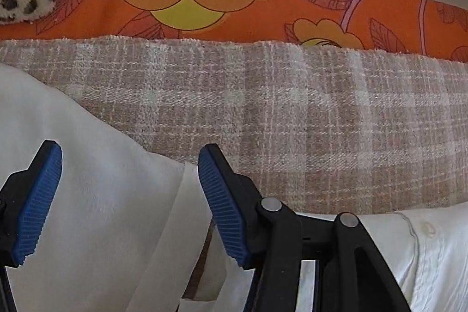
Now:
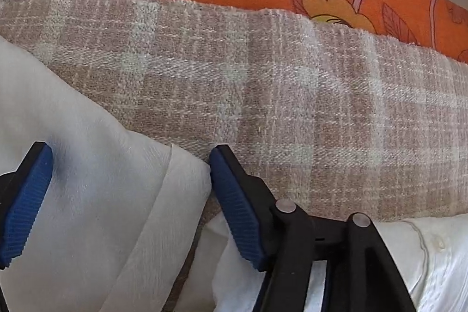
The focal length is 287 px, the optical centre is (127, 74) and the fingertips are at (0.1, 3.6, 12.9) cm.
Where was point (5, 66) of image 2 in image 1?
[40, 104]
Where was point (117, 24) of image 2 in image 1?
[134, 65]
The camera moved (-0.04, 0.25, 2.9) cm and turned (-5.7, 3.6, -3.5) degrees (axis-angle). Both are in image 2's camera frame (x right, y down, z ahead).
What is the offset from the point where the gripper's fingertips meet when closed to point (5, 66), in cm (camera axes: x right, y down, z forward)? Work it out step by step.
Match in image 1: (40, 104)
Lens distortion: too large to triangulate
Depth ≈ 13.5 cm
Right of the camera ≈ -6.1 cm
Down from the camera ≈ -0.4 cm
From the fingertips = (right, down, depth) − fingertips = (-6.1, -0.4, 13.5) − (0.1, 3.6, 12.9) = (-6.2, -4.0, 0.6) cm
If I closed now, would that point be between the fingertips? no
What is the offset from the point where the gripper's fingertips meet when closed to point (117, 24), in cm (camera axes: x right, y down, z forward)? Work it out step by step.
Match in image 1: (134, 65)
Lens distortion: small
Without the rotation = (134, 65) rotated by (5.7, -3.6, 3.5) degrees = (117, 36)
Shift in y = 36 − 24 = 12 px
Pixels from centre = 36 − 74 = -38 px
Depth = (focal length × move down − pixels from centre × move ahead) / shift = (287 × 0.25 − (-38) × 2.9) / 12 = (71.75 − (-110.2)) / 12 = 181.95 / 12 = 15.2 cm
Right of the camera = (x − centre x) × depth / focal length = (117 − 127) × 15.2 / 287 = -0.5 cm
Down from the camera = (y − centre y) × depth / focal length = (24 − 74) × 15.2 / 287 = -2.6 cm
From the fingertips = (right, down, depth) − fingertips = (-0.5, -2.6, 15.2) − (0.1, 3.6, 12.9) = (-0.6, -6.2, 2.3) cm
If I closed now, would that point be between the fingertips? no
